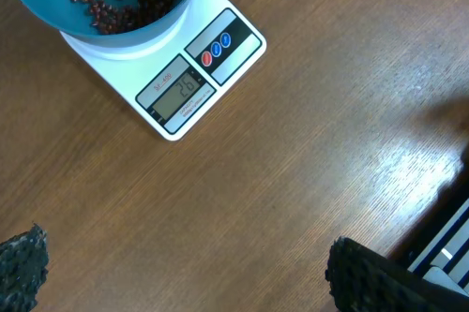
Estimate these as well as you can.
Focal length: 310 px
**Question:** Need depth of the display seen at (185, 86) from the camera. [millimeters] A rough figure will do. Leave out the unit.
**Answer:** 318

**Question:** By how much, and which way, is the display seen at (185, 86) off to the side of the gripper in millimeters? A rough figure will do.
**Answer:** left 8

